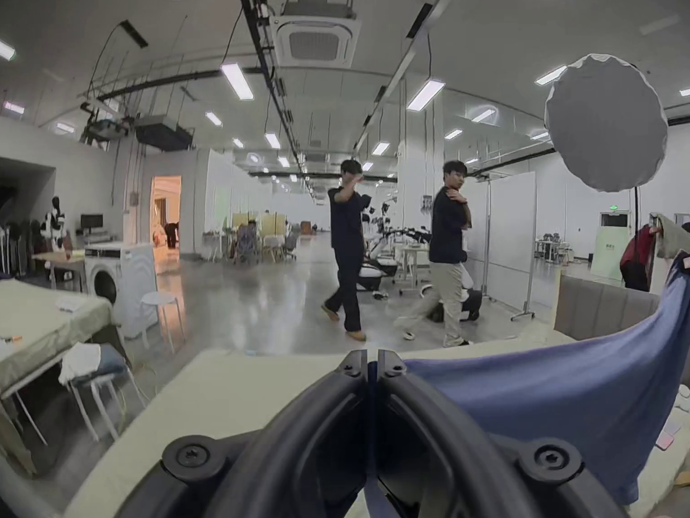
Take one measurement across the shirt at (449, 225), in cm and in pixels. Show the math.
Actual size ≈ 55.2 cm
Edges: (447, 263), (452, 200)
Apparent size = √((452 − 447)² + (263 − 200)²) = 63 px
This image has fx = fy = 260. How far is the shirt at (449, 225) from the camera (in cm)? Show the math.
Distance = focal length × actual size ÷ apparent size = 260 × 55.2 ÷ 63 = 227.8 cm
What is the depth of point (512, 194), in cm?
312.5
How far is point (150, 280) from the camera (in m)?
1.98
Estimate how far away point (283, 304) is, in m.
3.37
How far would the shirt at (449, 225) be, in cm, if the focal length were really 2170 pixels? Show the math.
Distance = focal length × actual size ÷ apparent size = 2170 × 55.2 ÷ 63 = 1901.3 cm
